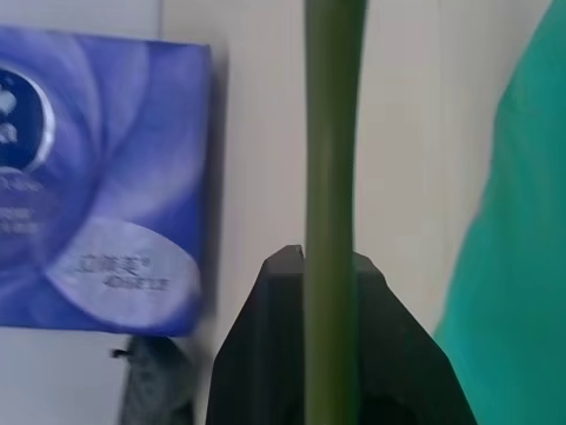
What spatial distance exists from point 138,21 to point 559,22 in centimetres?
50.5

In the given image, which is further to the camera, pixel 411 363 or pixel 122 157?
pixel 122 157

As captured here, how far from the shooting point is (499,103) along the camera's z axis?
16.8cm

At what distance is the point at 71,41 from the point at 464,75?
0.319 m

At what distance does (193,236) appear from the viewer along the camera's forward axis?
375mm

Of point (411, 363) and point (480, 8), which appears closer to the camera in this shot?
point (411, 363)

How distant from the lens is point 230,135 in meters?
0.392

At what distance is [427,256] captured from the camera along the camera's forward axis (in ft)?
0.642

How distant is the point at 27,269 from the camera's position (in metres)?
0.359

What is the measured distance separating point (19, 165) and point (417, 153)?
312mm

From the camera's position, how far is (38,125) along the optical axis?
366 millimetres

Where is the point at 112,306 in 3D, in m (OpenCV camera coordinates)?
(-0.138, 0.076, 0.367)

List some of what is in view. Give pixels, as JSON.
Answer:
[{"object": "wire hanger", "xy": [332, 170]}]

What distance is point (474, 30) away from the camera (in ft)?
0.605

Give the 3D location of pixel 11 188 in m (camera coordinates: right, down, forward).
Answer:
(-0.217, -0.019, 0.360)

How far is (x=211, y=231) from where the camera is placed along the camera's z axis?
397 mm

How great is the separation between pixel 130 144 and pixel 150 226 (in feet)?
0.226

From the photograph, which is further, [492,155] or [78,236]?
[78,236]
